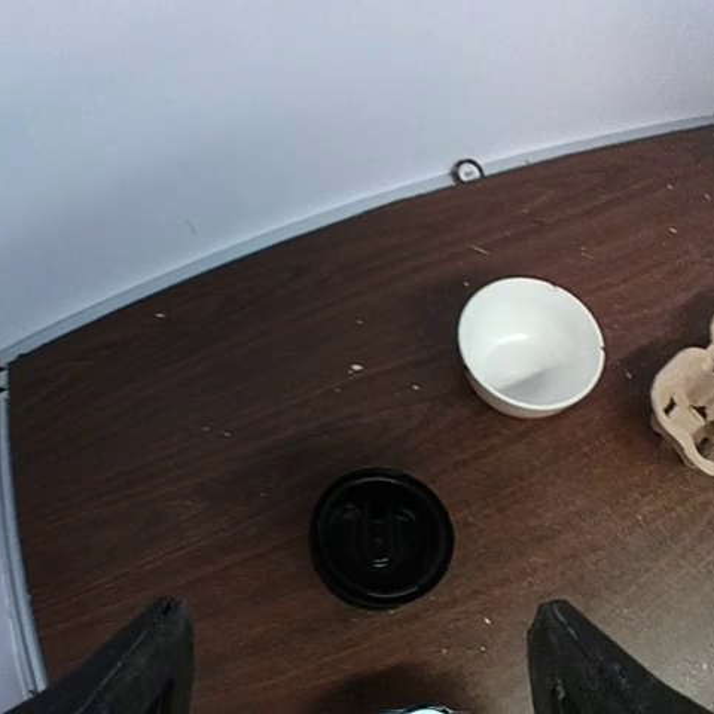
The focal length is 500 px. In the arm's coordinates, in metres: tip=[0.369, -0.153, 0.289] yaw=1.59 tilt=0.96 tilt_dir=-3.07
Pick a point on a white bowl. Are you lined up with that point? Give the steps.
White bowl: pixel (530, 338)
Where the gripper would land if it went straight down: (388, 636)
Error right in the image ≈ 0.128 m
Error up in the image ≈ 0.237 m
Image right, in the arm's axes = (cos(yaw), sin(yaw)) = (cos(1.59), sin(1.59)) = (-0.019, 1.000)
Image up, in the arm's axes = (-sin(yaw), cos(yaw)) = (-1.000, -0.019)
Move = error right × image right + error up × image up = 0.128 × (-0.019, 1.000) + 0.237 × (-1.000, -0.019) = (-0.239, 0.123) m
Target = tip + move = (0.369, -0.153) + (-0.239, 0.123) = (0.130, -0.030) m
Length of the move = √((-0.239)² + 0.123²) = 0.269 m
Lined up (within 0.02 m)? 0.269 ≥ 0.02, so no
